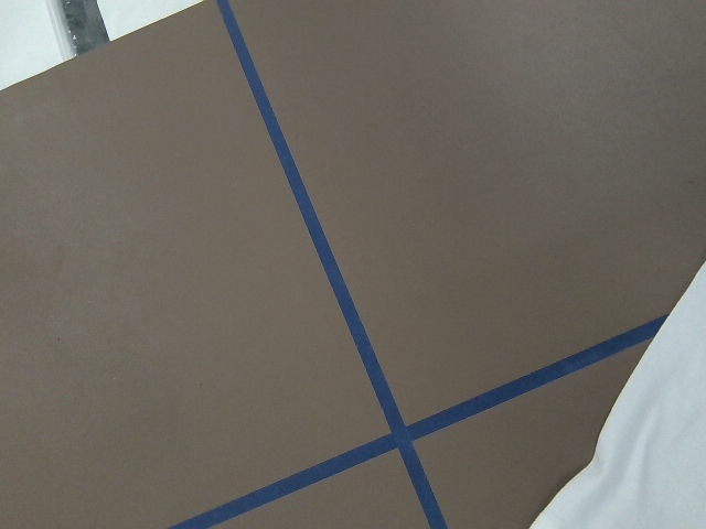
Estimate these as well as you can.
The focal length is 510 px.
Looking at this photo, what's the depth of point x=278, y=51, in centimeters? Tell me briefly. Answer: From the lens, point x=278, y=51 is about 42.8 cm away.
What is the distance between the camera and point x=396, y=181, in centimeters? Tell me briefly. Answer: The camera is separated from point x=396, y=181 by 38.5 cm.
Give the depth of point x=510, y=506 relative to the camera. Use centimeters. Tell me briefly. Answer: The camera is separated from point x=510, y=506 by 32.0 cm.
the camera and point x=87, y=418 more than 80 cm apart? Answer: no
